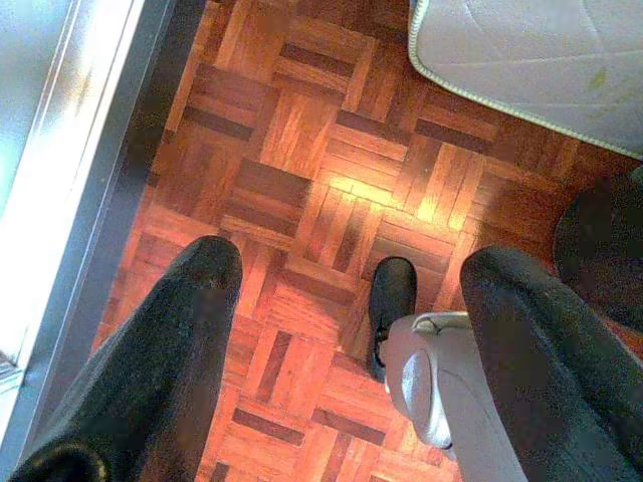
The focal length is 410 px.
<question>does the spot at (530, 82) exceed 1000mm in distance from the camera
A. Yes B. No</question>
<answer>B</answer>
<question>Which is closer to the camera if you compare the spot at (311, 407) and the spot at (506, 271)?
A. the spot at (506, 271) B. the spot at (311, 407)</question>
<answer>A</answer>
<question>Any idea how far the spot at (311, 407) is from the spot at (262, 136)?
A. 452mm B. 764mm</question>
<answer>A</answer>
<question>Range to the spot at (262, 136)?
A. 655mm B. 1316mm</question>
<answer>A</answer>
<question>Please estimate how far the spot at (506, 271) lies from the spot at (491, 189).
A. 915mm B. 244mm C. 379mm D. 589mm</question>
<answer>D</answer>
